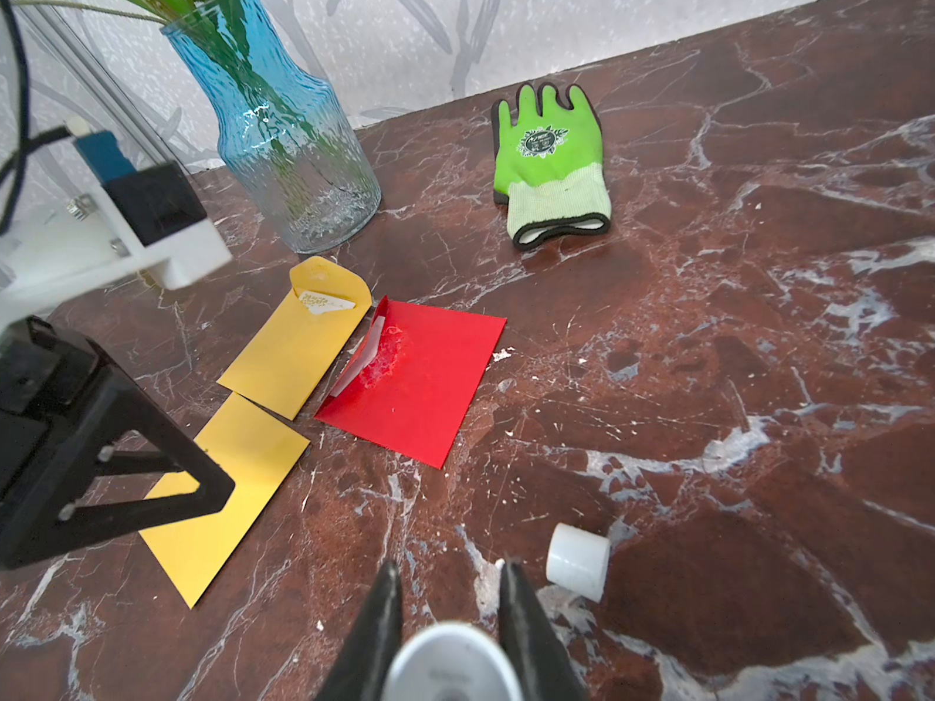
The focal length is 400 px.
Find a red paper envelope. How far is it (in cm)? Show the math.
Position in the image: (400, 396)
Edge pixels: (378, 444), (437, 308)
Size in the image = √((437 − 378)² + (444 − 308)²) = 148 px
Real size ≈ 10.8 cm
Depth = focal length × real size / size in the image = 400 × 10.8 / 148 = 29.2 cm
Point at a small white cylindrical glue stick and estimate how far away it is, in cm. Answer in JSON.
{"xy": [576, 552], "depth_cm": 16.6}
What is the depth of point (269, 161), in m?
0.35
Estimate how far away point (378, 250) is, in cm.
39.1
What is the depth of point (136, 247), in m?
0.16
